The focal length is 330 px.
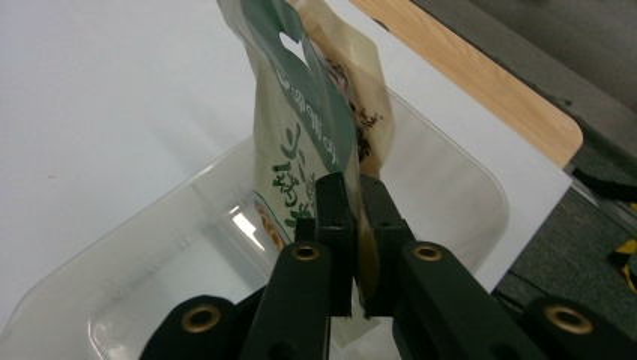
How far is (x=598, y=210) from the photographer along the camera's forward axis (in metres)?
1.049

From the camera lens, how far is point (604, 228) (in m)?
1.025

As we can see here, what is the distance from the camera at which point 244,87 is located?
29.6cm

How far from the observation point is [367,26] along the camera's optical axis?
34.9cm

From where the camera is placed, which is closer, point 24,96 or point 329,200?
point 329,200

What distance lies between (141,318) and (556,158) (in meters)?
0.391

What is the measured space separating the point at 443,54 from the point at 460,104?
3.52 inches

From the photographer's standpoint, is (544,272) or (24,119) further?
(544,272)

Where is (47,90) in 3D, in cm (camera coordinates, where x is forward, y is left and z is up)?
(27.3, 22.8, 7.5)

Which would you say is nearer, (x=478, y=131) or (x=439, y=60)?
(x=478, y=131)

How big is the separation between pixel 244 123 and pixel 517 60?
54.22 inches

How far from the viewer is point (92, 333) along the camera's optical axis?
198 millimetres

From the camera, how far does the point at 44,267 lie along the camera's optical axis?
0.215 m

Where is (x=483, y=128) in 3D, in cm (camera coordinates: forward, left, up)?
(30.9, -15.7, 4.9)

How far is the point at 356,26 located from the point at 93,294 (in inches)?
13.02

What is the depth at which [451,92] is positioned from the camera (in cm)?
32.3

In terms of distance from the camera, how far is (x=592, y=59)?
1329mm

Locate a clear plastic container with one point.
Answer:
(452, 197)
